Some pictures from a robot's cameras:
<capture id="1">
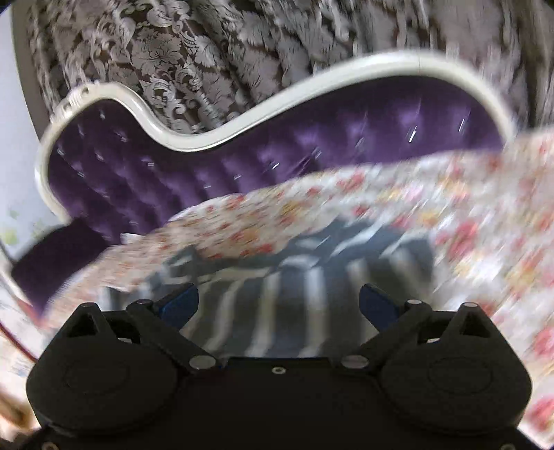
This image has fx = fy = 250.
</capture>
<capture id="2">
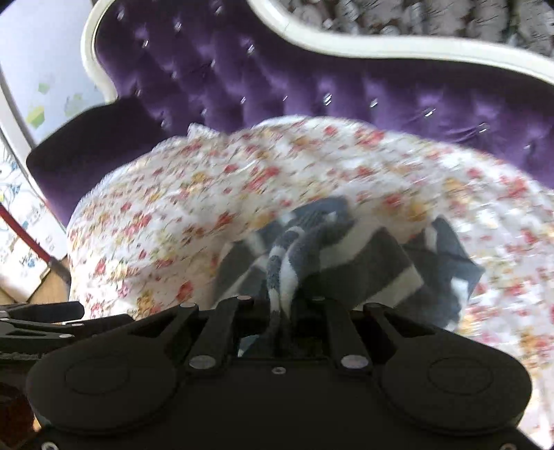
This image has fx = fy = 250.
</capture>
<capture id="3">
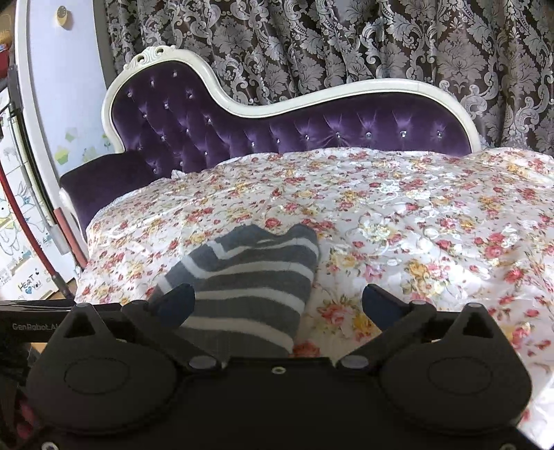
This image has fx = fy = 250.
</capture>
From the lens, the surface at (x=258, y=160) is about 751 millimetres away.
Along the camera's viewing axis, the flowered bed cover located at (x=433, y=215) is 322 millimetres out.
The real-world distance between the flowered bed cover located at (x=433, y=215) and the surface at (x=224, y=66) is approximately 770 millimetres.
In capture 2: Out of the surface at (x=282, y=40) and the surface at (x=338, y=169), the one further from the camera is the surface at (x=282, y=40).
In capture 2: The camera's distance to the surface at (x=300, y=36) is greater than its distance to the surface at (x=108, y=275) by 101 millimetres.
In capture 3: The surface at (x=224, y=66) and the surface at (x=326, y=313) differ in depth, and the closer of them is the surface at (x=326, y=313).
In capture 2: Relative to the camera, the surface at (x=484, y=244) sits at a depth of 211 millimetres.
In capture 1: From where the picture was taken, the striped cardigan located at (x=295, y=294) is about 228 millimetres away.
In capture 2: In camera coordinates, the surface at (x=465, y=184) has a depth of 274 millimetres.
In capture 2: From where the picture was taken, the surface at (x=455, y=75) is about 267 millimetres away.
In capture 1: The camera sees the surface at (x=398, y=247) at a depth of 227 millimetres.
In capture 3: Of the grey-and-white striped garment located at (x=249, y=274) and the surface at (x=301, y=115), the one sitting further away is the surface at (x=301, y=115).
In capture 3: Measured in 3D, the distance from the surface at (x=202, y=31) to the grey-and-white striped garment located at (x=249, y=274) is 928 millimetres.
